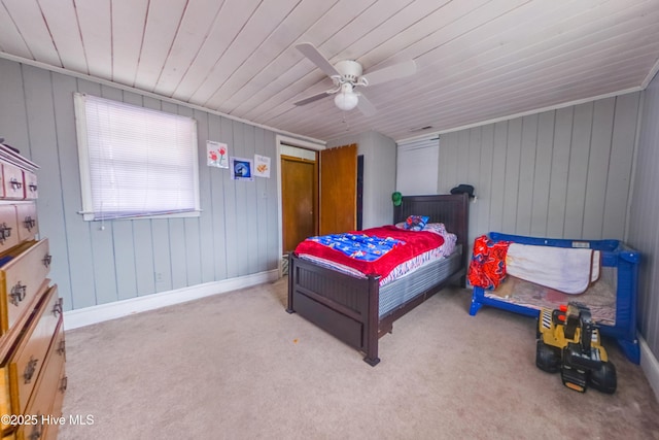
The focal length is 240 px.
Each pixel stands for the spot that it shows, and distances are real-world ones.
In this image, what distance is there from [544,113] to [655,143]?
3.50 ft

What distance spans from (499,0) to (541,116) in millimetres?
2055

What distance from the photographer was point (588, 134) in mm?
2469

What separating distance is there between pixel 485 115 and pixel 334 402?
3.40 meters

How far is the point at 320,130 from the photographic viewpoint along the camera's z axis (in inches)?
143

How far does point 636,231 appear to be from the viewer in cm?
207

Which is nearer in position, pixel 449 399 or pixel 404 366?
pixel 449 399

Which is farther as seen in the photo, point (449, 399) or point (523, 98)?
point (523, 98)

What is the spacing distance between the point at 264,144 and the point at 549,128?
3554mm

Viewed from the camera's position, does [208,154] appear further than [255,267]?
No

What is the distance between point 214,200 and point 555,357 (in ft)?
12.0

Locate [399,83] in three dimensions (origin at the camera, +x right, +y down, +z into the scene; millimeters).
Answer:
(640, -1251, 2178)

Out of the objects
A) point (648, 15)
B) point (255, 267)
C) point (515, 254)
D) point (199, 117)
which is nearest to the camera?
point (648, 15)

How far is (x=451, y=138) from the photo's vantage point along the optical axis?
3.41 metres

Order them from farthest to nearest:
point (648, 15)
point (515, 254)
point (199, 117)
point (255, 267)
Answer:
1. point (255, 267)
2. point (199, 117)
3. point (515, 254)
4. point (648, 15)

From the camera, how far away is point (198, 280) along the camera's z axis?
9.93 ft

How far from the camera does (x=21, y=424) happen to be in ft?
2.33

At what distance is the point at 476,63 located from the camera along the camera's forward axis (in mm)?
1854

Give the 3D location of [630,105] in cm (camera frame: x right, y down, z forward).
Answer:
(286, -109, 225)

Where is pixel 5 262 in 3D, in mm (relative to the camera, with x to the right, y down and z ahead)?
(-1186, 155, 867)

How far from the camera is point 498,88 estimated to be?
2.24m

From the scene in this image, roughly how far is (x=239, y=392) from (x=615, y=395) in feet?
7.95

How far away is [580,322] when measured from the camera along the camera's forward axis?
1.63 meters
